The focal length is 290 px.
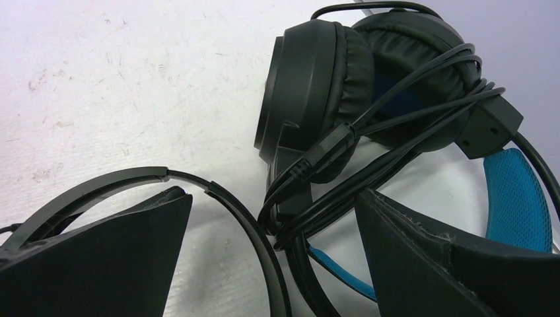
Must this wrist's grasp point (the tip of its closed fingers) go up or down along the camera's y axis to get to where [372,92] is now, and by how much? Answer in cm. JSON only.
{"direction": "up", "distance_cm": 5.1}

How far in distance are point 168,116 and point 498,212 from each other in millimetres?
256

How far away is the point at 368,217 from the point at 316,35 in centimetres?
9.8

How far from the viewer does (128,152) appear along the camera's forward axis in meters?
0.214

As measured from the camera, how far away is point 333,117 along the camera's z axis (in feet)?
0.457

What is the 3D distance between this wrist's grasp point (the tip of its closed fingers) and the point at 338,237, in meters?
0.075

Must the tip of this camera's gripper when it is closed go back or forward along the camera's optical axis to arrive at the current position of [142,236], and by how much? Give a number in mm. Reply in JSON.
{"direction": "back", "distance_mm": 51}

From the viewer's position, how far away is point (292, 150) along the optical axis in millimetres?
149

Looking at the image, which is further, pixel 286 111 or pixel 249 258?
pixel 249 258

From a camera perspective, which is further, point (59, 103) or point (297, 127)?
point (59, 103)

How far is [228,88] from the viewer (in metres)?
0.256

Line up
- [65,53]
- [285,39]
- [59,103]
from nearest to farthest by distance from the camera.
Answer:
[285,39] → [59,103] → [65,53]

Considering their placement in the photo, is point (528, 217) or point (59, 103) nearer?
point (528, 217)

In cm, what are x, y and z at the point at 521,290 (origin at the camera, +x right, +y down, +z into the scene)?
(4.5, 2.4, 5.2)

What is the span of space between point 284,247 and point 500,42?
0.297m

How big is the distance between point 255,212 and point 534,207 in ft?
0.575

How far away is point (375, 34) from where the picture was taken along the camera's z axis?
0.170 meters

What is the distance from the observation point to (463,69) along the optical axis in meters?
0.164

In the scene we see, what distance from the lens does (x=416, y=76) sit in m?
0.153

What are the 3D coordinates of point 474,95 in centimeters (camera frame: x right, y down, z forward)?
(11.6, -3.7, 16.7)

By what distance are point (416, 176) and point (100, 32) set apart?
32.0cm

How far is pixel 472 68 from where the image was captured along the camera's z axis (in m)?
0.169

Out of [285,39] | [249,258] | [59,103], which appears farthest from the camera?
[59,103]

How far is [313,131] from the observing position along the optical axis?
0.142 metres

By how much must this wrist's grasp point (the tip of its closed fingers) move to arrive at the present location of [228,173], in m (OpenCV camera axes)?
(-0.033, -0.007, 0.065)

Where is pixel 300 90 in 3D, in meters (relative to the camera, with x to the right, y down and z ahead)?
(0.011, -0.033, 0.142)

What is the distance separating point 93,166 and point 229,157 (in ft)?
0.321
